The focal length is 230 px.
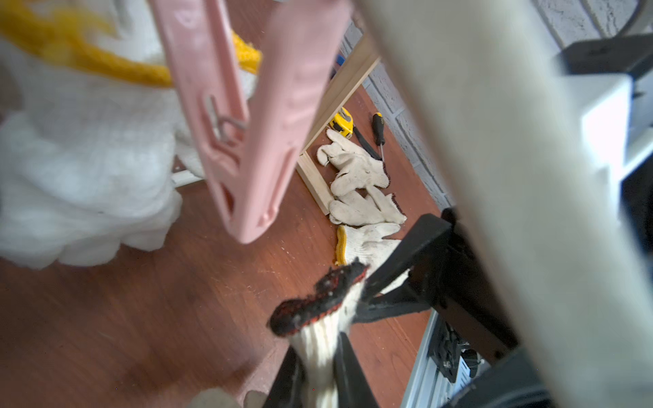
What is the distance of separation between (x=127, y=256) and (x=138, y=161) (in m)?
0.155

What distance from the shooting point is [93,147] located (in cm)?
8.7

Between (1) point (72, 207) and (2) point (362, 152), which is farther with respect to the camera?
(2) point (362, 152)

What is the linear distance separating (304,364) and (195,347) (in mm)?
187

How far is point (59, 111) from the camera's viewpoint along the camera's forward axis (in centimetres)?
7.6

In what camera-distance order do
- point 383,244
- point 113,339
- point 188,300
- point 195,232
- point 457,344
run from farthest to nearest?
point 457,344
point 383,244
point 195,232
point 188,300
point 113,339

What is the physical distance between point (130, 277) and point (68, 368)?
6.5 centimetres

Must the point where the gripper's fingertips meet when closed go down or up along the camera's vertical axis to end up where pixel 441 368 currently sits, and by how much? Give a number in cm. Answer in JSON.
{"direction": "down", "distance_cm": 20.6}

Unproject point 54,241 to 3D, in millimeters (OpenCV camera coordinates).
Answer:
(-135, 14, 116)

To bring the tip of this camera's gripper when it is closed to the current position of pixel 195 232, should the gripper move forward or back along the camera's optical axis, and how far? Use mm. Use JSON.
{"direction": "forward", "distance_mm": 151}

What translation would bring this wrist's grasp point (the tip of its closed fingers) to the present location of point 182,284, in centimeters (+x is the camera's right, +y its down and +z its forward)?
(-13.5, 1.7, 12.7)

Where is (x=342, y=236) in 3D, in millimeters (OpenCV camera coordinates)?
(33, 38, 356)

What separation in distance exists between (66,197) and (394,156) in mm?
582

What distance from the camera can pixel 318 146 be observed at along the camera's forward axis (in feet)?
1.366

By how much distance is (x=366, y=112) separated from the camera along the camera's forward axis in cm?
57.8

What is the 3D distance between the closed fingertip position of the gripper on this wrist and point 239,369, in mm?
182

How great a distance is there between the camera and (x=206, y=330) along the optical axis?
221 millimetres

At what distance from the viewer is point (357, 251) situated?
36.7 centimetres

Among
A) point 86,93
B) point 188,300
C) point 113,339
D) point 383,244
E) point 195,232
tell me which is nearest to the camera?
point 86,93

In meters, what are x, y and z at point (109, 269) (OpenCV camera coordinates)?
(-0.182, 0.047, 0.196)

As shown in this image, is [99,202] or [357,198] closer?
[99,202]

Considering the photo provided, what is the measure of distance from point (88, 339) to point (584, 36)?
800 millimetres

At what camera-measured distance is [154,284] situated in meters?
0.210

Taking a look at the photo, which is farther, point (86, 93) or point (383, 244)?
point (383, 244)

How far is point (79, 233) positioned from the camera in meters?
0.119

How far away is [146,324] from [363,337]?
0.854ft

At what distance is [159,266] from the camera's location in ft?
0.712
